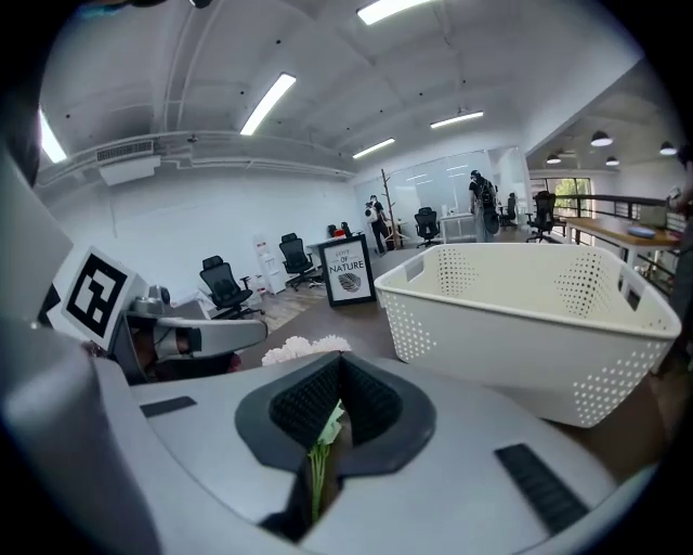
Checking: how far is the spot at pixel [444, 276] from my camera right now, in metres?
0.36

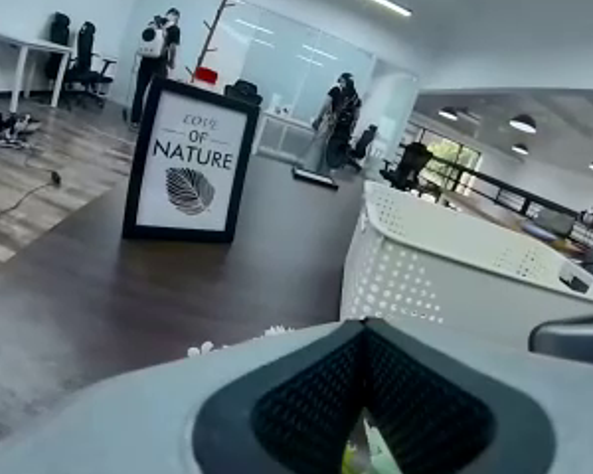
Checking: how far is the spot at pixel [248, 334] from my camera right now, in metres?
0.31

